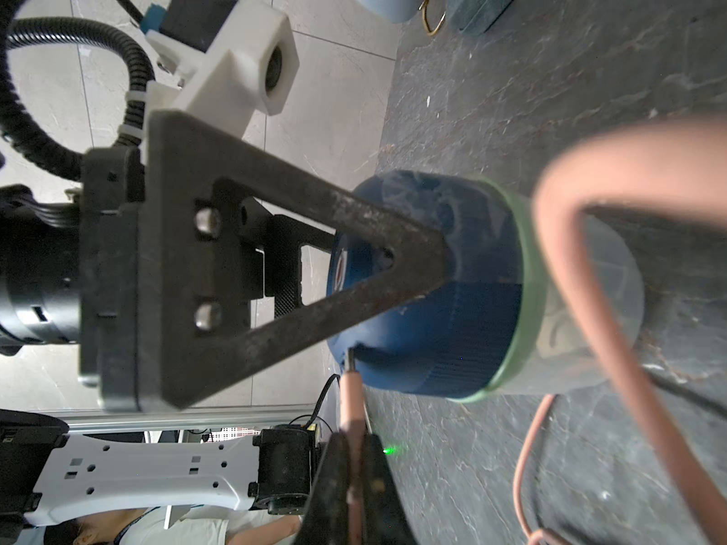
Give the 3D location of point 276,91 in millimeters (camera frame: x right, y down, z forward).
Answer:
(-42, -81, 146)

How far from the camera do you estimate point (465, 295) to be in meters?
0.095

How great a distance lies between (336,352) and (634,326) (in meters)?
0.117

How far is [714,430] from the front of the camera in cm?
10.1

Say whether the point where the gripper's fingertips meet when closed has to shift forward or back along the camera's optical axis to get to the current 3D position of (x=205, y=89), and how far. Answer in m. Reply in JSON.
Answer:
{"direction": "forward", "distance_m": 0.025}

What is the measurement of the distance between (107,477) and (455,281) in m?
0.417

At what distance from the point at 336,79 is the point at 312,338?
1.705ft

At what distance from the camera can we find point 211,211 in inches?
2.85

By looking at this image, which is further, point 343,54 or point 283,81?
point 343,54

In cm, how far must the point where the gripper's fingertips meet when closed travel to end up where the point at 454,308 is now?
5.0

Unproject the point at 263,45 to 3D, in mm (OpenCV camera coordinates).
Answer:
(-41, -87, 125)

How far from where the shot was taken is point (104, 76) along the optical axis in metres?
0.435

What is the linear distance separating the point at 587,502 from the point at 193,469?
0.375m

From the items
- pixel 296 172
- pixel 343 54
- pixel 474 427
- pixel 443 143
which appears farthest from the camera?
pixel 343 54

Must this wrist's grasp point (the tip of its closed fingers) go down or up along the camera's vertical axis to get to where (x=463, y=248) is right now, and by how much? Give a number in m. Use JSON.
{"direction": "up", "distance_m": 0.058}

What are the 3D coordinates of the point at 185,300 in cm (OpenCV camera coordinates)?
(-4.1, 0.6, 7.0)

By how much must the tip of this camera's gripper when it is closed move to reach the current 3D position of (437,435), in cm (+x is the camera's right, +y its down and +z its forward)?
(6.3, 7.8, 16.3)

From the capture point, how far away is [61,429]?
1.061 feet

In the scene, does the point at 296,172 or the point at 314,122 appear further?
the point at 314,122

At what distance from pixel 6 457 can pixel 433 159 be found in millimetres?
480

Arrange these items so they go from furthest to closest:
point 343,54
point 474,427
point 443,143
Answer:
point 343,54 → point 443,143 → point 474,427

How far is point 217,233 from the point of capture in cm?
7.4

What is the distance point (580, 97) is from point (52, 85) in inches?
24.95

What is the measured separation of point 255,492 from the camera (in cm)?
34.5

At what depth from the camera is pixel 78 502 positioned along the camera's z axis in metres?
0.294

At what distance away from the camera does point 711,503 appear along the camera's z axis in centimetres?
10.0

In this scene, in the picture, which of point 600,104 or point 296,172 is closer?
point 296,172
